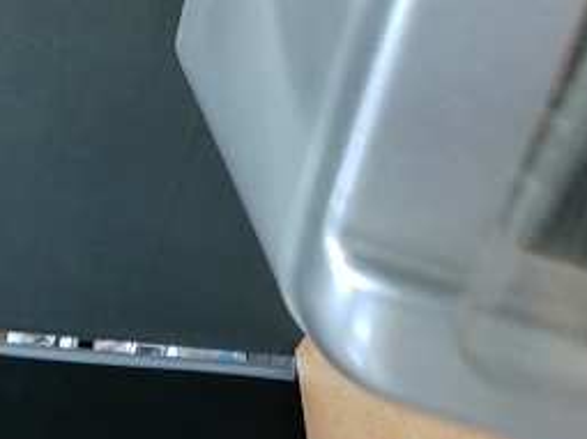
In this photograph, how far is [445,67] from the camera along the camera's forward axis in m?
0.091

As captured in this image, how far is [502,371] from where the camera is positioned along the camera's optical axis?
0.096 metres

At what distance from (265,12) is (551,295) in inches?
3.24

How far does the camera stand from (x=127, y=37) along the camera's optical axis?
499 mm

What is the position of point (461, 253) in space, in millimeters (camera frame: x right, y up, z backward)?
(23, -5, -97)

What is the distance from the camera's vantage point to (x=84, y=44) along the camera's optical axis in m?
0.497

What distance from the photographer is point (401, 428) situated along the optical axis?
0.537 meters

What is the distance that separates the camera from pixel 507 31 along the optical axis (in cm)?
8.9

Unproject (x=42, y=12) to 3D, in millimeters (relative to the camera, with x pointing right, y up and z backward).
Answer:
(-170, 140, -479)

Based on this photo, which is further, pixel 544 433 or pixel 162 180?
pixel 162 180

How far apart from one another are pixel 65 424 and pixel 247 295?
19.9 centimetres

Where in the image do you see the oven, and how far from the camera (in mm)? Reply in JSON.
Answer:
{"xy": [454, 155], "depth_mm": 94}

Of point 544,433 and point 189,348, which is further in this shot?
point 189,348

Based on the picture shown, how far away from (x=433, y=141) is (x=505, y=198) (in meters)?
0.013

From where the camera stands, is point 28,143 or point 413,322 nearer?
point 413,322

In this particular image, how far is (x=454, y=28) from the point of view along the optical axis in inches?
3.52

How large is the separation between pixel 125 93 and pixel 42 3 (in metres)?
0.084

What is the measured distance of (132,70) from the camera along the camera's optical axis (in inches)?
20.29
